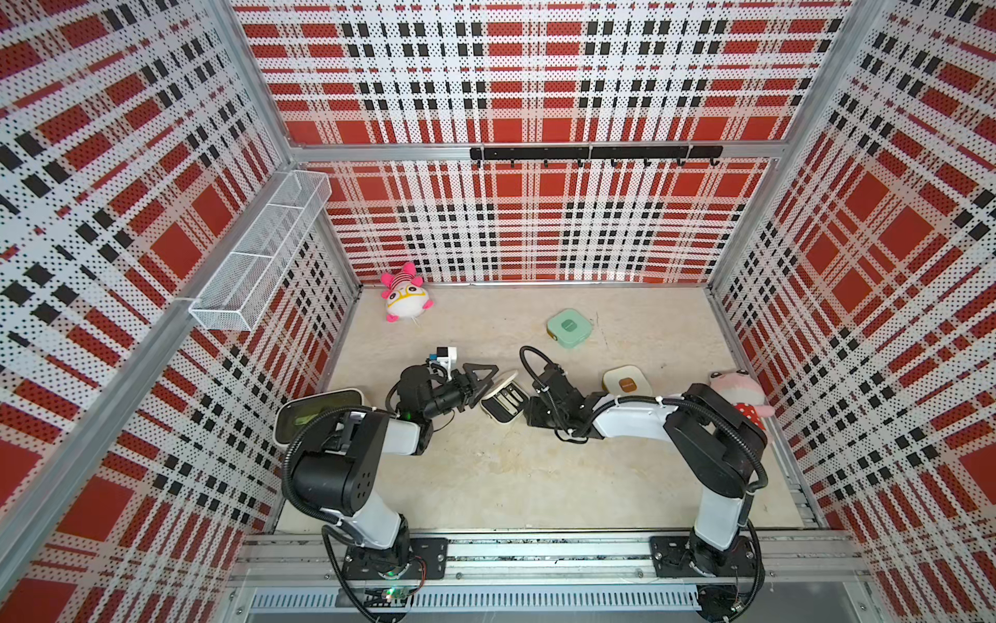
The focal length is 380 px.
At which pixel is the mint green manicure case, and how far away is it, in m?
(569, 328), 1.091 m
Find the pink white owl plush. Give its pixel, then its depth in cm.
(405, 297), 110.2 cm
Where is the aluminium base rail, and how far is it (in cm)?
(523, 574), 74.3 cm
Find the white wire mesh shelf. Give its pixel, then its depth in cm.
(236, 298), 69.6 cm
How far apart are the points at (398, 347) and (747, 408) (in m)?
0.921
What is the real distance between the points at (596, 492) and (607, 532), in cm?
7.9
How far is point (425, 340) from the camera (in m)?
1.102
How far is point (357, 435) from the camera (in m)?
0.504
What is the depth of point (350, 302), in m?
1.264
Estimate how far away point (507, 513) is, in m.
0.807
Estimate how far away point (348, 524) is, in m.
0.533
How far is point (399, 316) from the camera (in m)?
1.109
